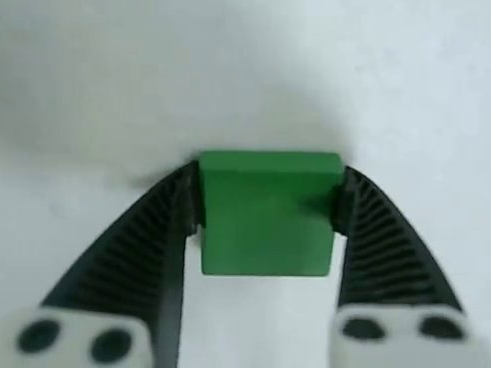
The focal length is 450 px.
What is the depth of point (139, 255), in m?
0.094
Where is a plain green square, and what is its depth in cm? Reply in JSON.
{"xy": [270, 212], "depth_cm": 13.1}
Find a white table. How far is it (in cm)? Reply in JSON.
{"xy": [255, 7], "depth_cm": 11.2}
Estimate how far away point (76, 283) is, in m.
0.088
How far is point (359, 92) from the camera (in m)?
0.125
